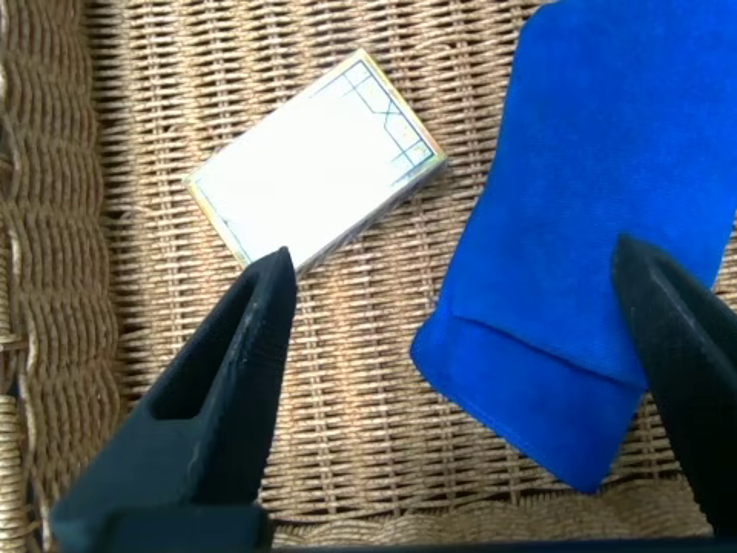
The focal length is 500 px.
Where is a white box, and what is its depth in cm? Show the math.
Pixel: (315, 182)
Opposite edges: (223, 239), (407, 105)
Size in the image = sqrt((407 - 223)**2 + (239 - 105)**2) = 228 px
Actual size ~ 9.7 cm
Depth = focal length * actual size / size in the image = 500 * 9.7 / 228 = 21.3 cm
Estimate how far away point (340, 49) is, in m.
0.23
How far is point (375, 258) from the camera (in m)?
0.23
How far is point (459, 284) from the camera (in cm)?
20.6
